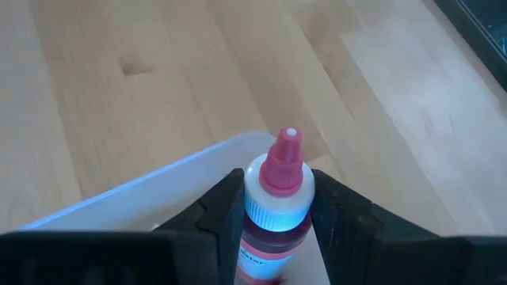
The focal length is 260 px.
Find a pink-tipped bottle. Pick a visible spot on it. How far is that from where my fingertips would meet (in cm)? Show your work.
Where the fingertips would meet: at (278, 186), depth: about 10.9 cm
Pink-tipped bottle: at (279, 175), depth: about 9.0 cm
Ahead = object depth - fingertip depth = 9.0 - 10.9 = -1.9 cm
Right of the fingertips: about -0.2 cm
Down from the fingertips: about -0.7 cm
Straight-line distance = sqrt(ahead^2 + right^2 + down^2) = sqrt((-1.9)^2 + (-0.2)^2 + (-0.7)^2) = 2.0 cm
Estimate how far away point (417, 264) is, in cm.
4.5
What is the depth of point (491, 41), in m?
0.380
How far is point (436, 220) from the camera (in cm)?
23.3
